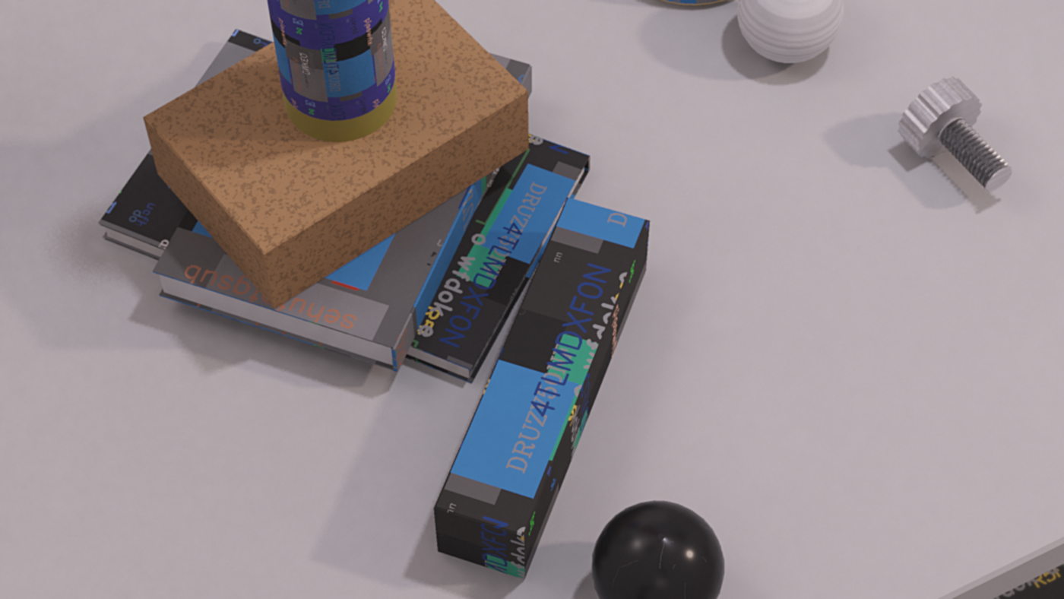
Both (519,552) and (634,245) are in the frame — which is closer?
(519,552)

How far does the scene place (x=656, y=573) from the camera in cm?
78.8

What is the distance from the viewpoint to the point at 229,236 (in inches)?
34.46

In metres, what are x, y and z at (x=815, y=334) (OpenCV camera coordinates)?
(0.129, 0.016, 0.910)

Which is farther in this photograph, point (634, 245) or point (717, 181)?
point (717, 181)

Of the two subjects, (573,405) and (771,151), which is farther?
(771,151)

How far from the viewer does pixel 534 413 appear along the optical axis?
839 mm

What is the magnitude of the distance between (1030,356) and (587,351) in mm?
207

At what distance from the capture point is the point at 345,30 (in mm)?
817

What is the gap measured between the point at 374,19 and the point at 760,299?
8.94 inches

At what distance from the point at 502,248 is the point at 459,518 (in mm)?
155

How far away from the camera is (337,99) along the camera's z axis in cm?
85.1

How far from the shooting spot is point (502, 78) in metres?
0.896

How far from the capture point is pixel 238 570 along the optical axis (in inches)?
33.28

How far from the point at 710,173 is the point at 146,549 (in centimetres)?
32.0

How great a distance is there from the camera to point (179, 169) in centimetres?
88.2

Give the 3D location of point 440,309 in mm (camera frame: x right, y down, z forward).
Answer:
(-41, 5, 903)

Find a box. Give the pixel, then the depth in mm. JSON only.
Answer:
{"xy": [330, 188], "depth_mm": 862}
